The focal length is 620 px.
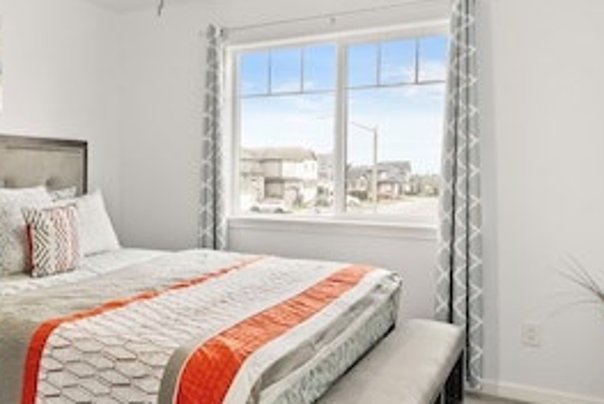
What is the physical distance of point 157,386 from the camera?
5.28ft

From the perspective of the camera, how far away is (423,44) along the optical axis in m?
4.01

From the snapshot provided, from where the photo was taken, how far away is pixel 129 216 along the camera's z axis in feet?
15.3

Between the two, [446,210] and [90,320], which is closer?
[90,320]

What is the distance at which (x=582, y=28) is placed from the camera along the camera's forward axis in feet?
11.9

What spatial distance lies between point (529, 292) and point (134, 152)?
109 inches

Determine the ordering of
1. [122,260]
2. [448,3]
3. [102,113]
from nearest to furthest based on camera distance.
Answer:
[122,260] → [448,3] → [102,113]

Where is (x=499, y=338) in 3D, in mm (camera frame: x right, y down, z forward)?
(1010, 738, 3814)

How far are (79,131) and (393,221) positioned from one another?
2.24 meters

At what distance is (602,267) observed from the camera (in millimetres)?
3657

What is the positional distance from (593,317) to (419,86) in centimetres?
155

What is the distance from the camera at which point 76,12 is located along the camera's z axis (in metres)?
4.18

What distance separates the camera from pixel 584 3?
3.61 meters

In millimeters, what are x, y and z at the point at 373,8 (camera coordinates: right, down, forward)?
(387, -1204, 3960)

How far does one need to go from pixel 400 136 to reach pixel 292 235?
3.04 feet

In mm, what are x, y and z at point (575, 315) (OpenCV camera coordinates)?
(1338, 576, 3698)

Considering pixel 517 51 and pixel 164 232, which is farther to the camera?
pixel 164 232

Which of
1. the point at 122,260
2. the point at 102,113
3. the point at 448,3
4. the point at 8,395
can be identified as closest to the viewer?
the point at 8,395

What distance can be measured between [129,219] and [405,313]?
2.10 metres

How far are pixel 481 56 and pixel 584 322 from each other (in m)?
1.51

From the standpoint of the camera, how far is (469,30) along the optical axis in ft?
12.1

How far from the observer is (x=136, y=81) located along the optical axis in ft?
15.1
